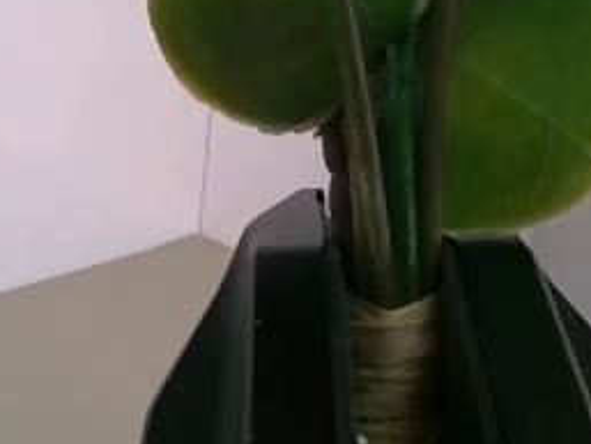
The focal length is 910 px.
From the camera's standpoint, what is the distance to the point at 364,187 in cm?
8.1

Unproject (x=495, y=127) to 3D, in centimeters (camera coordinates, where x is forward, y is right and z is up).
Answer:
(8.0, 1.8, 0.8)

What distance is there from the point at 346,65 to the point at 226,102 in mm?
14

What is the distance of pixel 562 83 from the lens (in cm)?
7.9

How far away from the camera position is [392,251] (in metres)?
0.080

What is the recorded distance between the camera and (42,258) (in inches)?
30.47

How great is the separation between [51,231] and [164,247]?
12.3 cm

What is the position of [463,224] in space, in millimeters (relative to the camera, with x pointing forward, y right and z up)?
(82, 15, 0)

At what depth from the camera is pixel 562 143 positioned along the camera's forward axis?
0.081 m

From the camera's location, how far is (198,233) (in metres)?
0.911

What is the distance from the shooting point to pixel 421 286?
81 millimetres

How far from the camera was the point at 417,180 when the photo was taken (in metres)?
0.079

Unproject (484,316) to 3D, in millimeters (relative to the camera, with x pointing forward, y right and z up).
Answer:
(73, 15, -7)

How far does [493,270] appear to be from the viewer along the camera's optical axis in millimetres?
77
